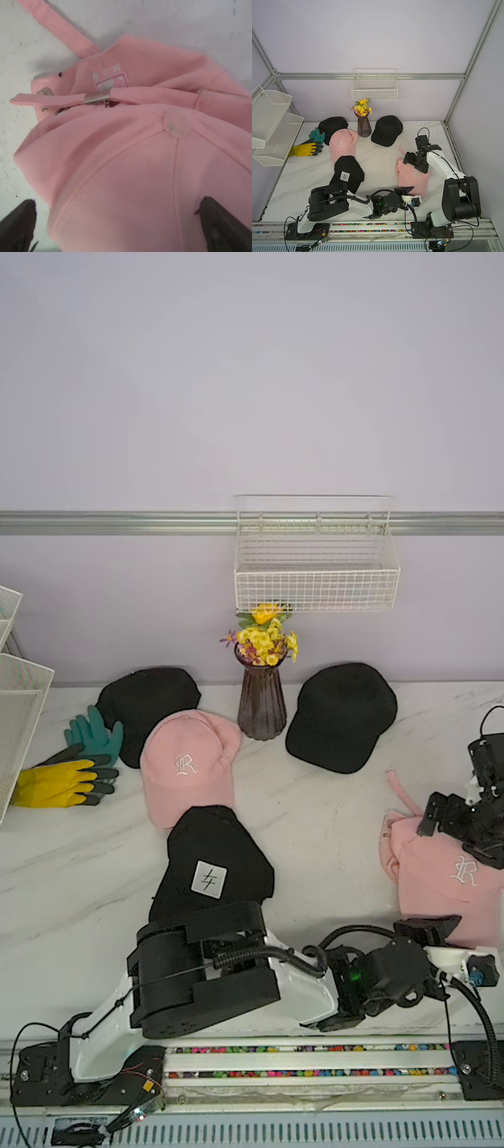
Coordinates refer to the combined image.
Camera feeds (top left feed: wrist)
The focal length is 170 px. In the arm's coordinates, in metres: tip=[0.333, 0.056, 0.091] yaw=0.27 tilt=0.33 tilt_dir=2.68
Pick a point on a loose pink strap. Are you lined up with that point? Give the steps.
Loose pink strap: at (36, 8)
Spot straight below the gripper: (136, 145)
Gap right in the image: about -0.093 m
Gap up in the image: about 0.115 m
Image right, in the arm's axes = (cos(yaw), sin(yaw)) = (cos(0.27), sin(0.27)) = (0.964, 0.267)
Image up, in the arm's axes = (-sin(yaw), cos(yaw)) = (-0.267, 0.964)
Move = gap right * image right + gap up * image up = -0.093 * (0.964, 0.267) + 0.115 * (-0.267, 0.964) = (-0.120, 0.086) m
New position = tip + move = (0.333, 0.056) + (-0.120, 0.086) = (0.213, 0.142) m
Distance to move = sqrt((-0.120)^2 + 0.086^2) = 0.148 m
Lined up (within 0.02 m)? 0.148 >= 0.02, so no
